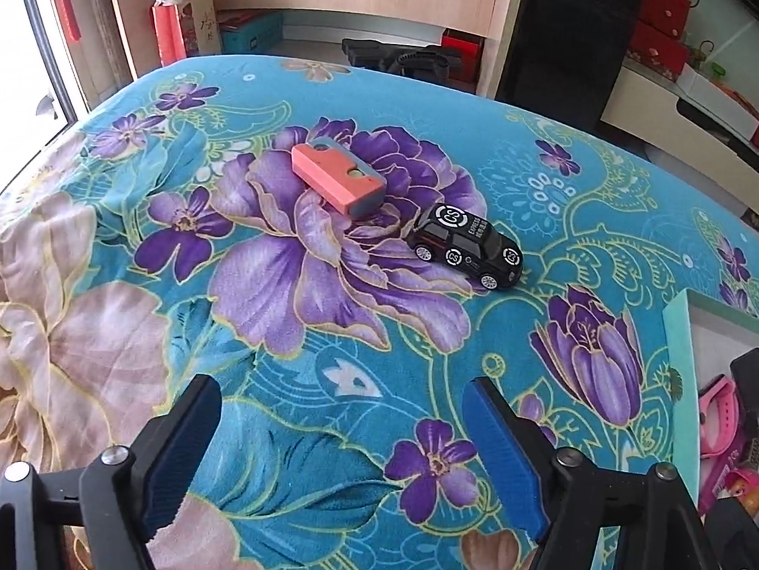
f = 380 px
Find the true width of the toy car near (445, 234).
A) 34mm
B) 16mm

A)

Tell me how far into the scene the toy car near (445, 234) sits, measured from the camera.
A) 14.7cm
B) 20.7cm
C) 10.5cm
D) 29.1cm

B)

